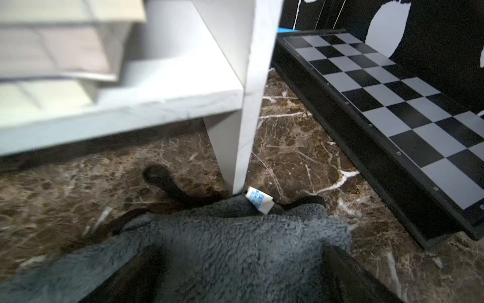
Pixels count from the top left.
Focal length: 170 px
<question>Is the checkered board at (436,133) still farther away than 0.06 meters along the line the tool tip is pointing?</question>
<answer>Yes.</answer>
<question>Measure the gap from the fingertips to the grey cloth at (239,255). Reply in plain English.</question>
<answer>0.002 meters from the fingertips.</answer>
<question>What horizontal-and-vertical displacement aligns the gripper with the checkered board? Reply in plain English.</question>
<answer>The offset is 0.229 meters right and 0.022 meters up.</answer>
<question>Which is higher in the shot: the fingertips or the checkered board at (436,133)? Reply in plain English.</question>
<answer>The checkered board at (436,133) is higher in the shot.</answer>
